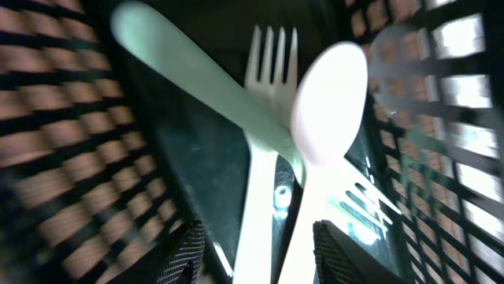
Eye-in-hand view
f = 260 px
The along-axis distance from the fingertips to the white plastic fork at pixel <273, 95> works out to 2.0 in.
Relative to the end effector, the white plastic fork at pixel <273, 95> falls on the right.
